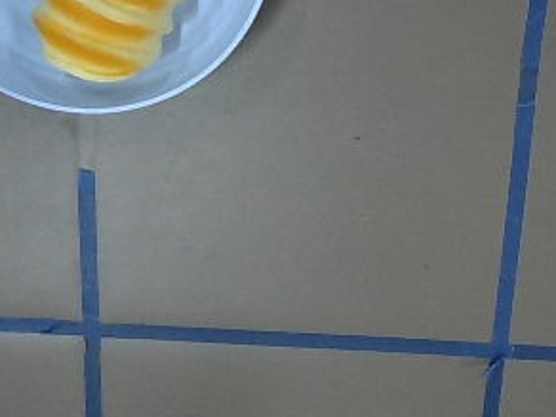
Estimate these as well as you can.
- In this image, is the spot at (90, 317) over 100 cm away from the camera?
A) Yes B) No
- B
